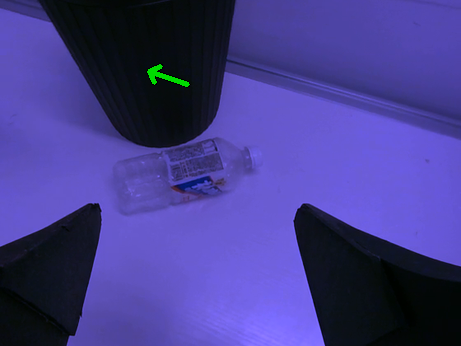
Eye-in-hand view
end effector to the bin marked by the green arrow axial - 8 inches
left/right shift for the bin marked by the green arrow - left: 2 inches
